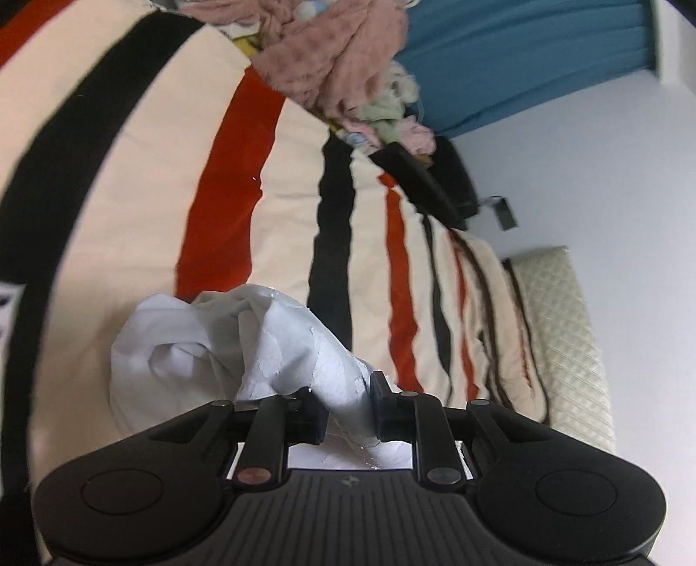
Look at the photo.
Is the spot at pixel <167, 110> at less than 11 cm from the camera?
no
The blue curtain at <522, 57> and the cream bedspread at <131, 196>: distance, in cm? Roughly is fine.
195 cm
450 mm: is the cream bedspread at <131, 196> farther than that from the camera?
no
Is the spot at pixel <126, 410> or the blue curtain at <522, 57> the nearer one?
the spot at pixel <126, 410>
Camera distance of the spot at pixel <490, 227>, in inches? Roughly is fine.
60 in
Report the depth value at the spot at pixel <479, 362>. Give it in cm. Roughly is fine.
95 cm
